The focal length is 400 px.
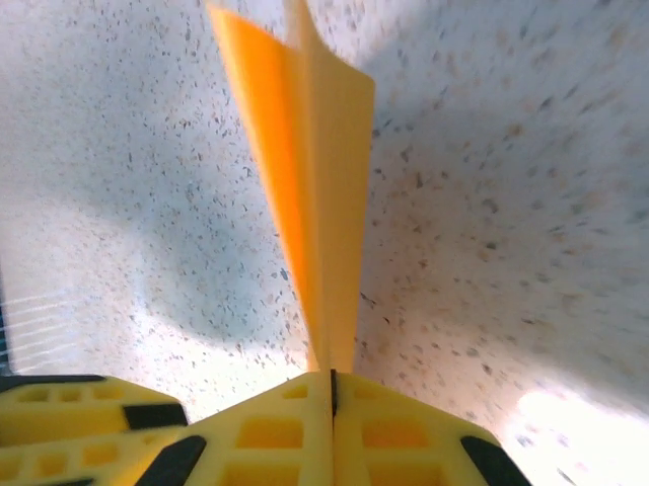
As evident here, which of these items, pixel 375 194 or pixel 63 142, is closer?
pixel 375 194

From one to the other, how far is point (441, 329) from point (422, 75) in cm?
7.4

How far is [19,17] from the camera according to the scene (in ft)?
1.043

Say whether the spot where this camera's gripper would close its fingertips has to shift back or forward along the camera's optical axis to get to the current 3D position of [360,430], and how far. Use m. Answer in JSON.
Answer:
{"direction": "back", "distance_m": 0.027}

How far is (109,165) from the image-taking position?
0.822 feet

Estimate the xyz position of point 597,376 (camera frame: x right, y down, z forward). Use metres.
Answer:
(0.066, 0.031, 0.095)

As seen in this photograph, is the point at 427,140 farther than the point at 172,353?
No

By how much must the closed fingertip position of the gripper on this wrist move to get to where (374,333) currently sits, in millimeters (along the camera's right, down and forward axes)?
(15, -5, 43)

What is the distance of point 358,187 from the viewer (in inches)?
4.66

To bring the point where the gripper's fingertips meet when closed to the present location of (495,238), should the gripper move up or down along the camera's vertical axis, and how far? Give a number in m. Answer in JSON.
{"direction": "up", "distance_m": 0.037}

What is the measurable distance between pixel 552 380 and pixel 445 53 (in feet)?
0.298

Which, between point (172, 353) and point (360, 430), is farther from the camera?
point (172, 353)

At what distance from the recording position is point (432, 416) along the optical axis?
0.069m

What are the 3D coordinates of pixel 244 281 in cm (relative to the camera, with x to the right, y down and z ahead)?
(-3.6, 1.6, 17.7)

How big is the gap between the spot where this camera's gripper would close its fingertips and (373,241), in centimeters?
5.4

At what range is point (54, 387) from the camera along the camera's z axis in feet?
0.482

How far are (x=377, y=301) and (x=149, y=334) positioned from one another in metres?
0.176

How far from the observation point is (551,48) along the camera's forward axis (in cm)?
9.1

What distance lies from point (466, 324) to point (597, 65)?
71 mm

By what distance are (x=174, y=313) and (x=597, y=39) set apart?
0.216m

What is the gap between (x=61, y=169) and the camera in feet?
1.011

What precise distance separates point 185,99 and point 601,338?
0.611 feet

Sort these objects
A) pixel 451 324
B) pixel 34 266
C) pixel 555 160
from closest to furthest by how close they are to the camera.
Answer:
pixel 555 160 → pixel 451 324 → pixel 34 266

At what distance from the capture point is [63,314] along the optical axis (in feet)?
1.177

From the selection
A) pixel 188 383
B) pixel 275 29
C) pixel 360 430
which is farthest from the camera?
pixel 188 383

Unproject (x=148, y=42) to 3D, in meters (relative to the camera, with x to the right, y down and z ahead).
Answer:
(-0.091, -0.105, 0.201)

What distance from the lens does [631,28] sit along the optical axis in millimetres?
82
